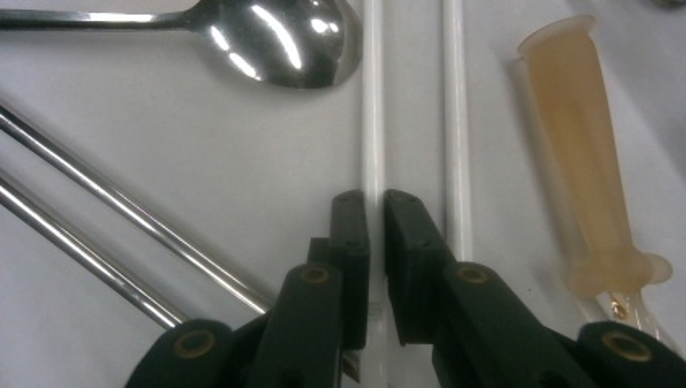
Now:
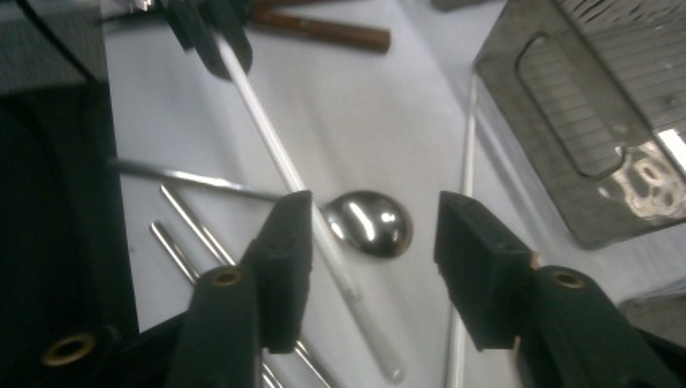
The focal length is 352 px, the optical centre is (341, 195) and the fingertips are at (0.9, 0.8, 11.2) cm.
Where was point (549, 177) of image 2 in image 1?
out of view
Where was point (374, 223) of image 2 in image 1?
[300, 39]
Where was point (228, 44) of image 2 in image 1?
out of view
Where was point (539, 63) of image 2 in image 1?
out of view
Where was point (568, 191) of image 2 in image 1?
out of view
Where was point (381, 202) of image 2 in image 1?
[309, 3]
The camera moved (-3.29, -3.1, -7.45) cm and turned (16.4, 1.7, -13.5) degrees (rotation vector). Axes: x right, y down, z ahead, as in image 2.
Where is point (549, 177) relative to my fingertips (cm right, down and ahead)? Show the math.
Match in image 1: out of view, so can't triangulate
Depth ≈ 21.1 cm
Right of the camera = (x - centre x) * depth / focal length = (549 - 341) * 21.1 / 352 = 12.5 cm
Down from the camera = (y - centre y) * depth / focal length = (177 - 195) * 21.1 / 352 = -1.1 cm
Offset = (right, down, depth) - fingertips = (12.5, -1.1, 21.1) - (0.9, 0.8, 11.2) = (11.6, -1.9, 9.9) cm
Between the fingers? no
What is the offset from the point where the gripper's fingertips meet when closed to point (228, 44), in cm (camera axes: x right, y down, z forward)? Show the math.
Match in image 1: out of view, so can't triangulate
Depth ≈ 15.4 cm
Right of the camera = (x - centre x) * depth / focal length = (228 - 341) * 15.4 / 352 = -4.9 cm
Down from the camera = (y - centre y) * depth / focal length = (44 - 195) * 15.4 / 352 = -6.6 cm
Offset = (right, down, depth) - fingertips = (-4.9, -6.6, 15.4) - (0.9, 0.8, 11.2) = (-5.8, -7.4, 4.2) cm
Between the fingers? no
